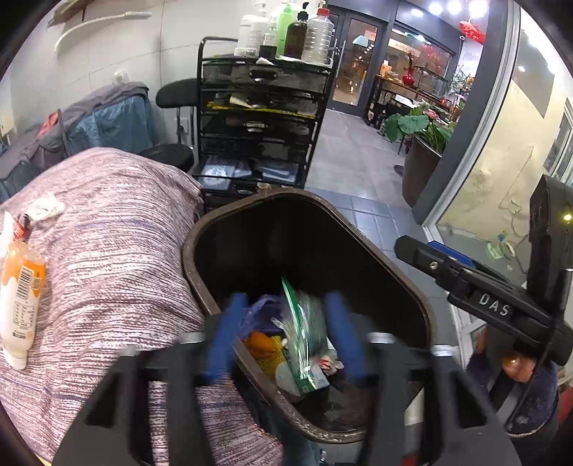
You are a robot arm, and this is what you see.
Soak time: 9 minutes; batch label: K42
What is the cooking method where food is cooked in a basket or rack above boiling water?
Steaming
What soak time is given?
The soak time given is 9 minutes.
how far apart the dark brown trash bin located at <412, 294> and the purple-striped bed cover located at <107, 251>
325 millimeters
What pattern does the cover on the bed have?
Thin wavy stripes
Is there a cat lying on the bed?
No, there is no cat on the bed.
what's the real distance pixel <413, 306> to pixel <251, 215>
244 millimeters
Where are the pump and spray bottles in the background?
They are on top of the black drawer unit.
